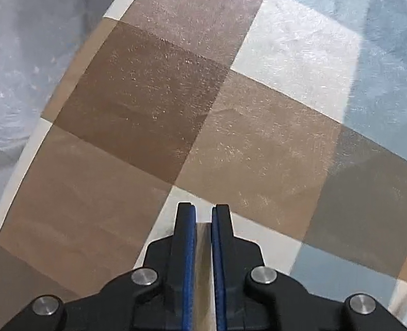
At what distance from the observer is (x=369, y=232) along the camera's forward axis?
15.4cm

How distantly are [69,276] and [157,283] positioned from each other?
7.8 centimetres

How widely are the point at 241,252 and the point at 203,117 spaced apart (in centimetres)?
8.0

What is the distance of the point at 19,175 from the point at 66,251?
4.5cm

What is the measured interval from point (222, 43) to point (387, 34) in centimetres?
12.2

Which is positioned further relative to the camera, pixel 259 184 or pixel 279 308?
pixel 259 184

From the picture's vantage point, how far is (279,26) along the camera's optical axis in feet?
0.57

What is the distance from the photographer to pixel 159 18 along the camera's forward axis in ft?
0.54

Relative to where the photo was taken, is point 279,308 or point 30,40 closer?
point 279,308

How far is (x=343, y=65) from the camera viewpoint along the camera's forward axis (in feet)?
0.57

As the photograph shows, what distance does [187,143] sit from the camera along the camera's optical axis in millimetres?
154

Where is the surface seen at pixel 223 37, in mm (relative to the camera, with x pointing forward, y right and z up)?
(167, 11, 70)

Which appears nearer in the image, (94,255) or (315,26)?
(94,255)

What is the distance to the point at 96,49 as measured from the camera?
15.8 cm

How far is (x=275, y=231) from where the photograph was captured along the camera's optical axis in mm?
150

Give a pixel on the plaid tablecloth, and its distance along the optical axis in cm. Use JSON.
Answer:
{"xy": [253, 105], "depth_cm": 16.1}

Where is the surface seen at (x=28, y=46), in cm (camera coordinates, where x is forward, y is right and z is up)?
(49.6, -32.7, 21.4)

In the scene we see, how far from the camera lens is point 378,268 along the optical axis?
0.15 m
